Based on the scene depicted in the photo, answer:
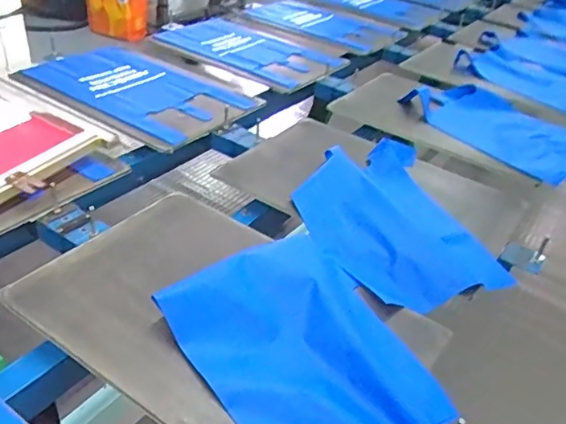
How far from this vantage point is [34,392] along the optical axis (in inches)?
33.75

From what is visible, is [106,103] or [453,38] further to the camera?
[453,38]

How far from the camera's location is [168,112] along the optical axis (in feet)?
4.68

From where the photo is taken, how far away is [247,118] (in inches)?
59.44

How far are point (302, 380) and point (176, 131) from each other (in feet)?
2.64

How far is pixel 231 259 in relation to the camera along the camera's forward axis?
2.992 feet

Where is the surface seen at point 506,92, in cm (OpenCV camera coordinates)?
(86.6, -46.2, 209.0)

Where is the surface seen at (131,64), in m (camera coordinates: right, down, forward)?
(-0.454, -0.442, 1.621)

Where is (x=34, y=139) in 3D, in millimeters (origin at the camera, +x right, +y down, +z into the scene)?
(-544, -159, 1181)

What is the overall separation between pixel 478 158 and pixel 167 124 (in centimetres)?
81.5

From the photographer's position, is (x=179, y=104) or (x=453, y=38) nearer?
(x=179, y=104)

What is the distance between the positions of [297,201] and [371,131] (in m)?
0.62

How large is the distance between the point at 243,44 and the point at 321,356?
1391 mm

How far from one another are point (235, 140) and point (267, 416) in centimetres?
78.8

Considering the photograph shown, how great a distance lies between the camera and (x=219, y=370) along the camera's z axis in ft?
2.49

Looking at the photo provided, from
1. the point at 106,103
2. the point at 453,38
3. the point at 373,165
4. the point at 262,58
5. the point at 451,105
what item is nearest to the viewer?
the point at 373,165

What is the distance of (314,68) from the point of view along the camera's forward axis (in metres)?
1.77

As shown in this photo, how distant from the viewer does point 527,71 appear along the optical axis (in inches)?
85.54

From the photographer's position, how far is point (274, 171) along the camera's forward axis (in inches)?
48.51

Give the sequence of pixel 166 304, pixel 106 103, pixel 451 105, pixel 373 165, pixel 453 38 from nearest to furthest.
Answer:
pixel 166 304 < pixel 373 165 < pixel 106 103 < pixel 451 105 < pixel 453 38

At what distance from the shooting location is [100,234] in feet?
3.19

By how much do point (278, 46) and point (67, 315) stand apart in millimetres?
1353

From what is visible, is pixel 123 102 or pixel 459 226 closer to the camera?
pixel 459 226
